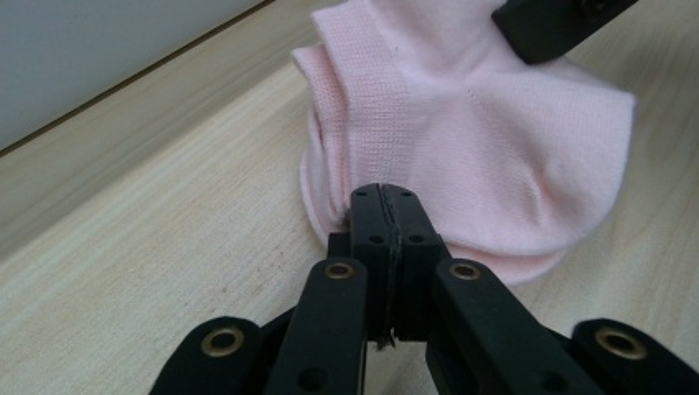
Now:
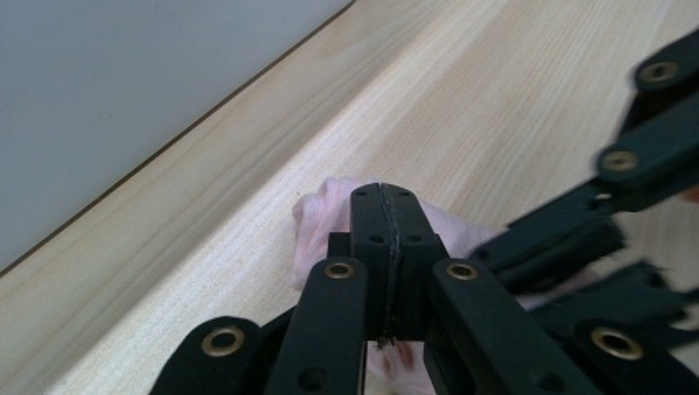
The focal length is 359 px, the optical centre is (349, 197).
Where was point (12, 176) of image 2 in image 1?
out of view
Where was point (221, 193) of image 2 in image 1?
[191, 109]
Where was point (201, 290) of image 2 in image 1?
[161, 182]
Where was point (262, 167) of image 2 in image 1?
[232, 89]
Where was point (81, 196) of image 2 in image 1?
[61, 101]
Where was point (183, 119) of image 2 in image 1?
[162, 46]
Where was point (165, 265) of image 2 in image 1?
[131, 163]
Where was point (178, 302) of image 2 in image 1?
[139, 191]
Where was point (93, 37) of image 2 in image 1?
out of view
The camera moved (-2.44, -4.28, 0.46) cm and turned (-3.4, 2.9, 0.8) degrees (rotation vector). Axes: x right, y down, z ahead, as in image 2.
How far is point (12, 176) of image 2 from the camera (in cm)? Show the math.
Match in image 1: out of view, so can't triangulate
Depth ≈ 9.9 cm
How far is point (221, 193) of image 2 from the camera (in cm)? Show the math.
Match in image 1: (191, 109)
Lens distortion: small
Without the rotation = (191, 109) rotated by (3.4, -2.9, -0.8) degrees = (164, 86)
Disparity in y = 86 − 193 = -107 px
Pixels from centre = 86 − 197 = -111 px
Depth = (focal length × move down − pixels from centre × move ahead) ÷ disparity = (359 × (-4.28) − (-111) × 0.46) ÷ (-107) = (-1536.52 − (-51.06)) ÷ (-107) = -1485.46 ÷ (-107) = 13.9 cm
